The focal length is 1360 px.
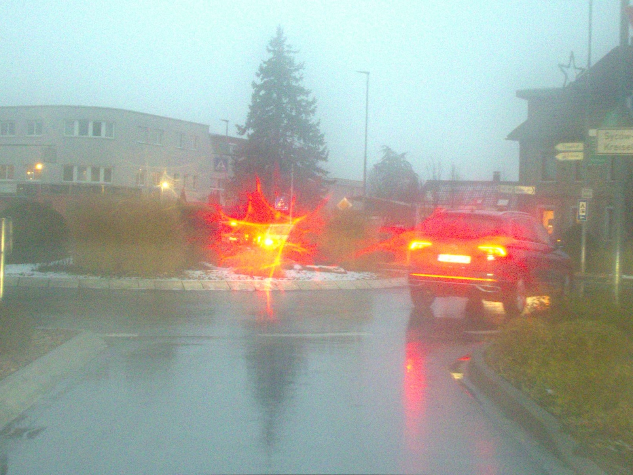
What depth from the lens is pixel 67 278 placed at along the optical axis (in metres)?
23.3

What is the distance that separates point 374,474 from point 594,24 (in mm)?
8118

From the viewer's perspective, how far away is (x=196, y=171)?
7586 cm

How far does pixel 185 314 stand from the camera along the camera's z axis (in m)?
24.8

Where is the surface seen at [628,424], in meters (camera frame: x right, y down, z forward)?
(2.10, 1.25, 9.17)

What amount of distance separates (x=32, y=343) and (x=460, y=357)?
31.4 ft

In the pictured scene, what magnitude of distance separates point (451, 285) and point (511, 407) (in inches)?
400

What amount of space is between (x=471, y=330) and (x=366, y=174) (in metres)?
43.3

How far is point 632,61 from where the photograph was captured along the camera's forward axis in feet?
48.5

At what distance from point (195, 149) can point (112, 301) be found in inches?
2054

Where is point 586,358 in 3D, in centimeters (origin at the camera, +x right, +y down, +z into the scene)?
(237, 106, 1192)

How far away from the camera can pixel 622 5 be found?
1471cm

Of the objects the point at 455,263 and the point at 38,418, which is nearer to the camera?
the point at 38,418

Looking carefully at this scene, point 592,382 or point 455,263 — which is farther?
point 455,263

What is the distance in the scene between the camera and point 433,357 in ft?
69.4

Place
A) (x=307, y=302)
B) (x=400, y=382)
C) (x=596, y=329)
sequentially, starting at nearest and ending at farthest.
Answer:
(x=596, y=329) → (x=400, y=382) → (x=307, y=302)

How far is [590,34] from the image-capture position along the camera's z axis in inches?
586

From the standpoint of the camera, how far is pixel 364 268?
99.6 ft

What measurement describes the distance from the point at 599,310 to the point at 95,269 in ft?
39.0

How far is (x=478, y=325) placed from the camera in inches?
826

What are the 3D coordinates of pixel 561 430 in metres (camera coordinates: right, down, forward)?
(1.69, 1.32, 9.36)

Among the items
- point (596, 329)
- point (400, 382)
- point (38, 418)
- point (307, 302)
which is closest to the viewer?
point (38, 418)

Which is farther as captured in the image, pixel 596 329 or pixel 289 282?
pixel 289 282
